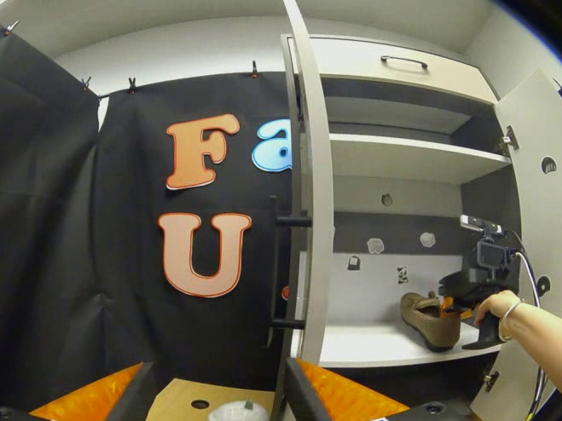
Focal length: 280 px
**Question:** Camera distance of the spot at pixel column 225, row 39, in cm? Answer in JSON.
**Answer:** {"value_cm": 119.1}

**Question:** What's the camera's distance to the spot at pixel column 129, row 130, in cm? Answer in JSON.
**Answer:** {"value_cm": 101.0}

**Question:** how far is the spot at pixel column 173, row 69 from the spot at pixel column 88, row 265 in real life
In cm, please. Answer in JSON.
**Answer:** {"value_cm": 114.8}

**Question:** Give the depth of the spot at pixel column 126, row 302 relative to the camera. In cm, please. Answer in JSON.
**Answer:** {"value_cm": 86.3}

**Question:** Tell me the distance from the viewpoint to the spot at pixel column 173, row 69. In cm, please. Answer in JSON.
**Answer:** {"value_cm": 115.0}

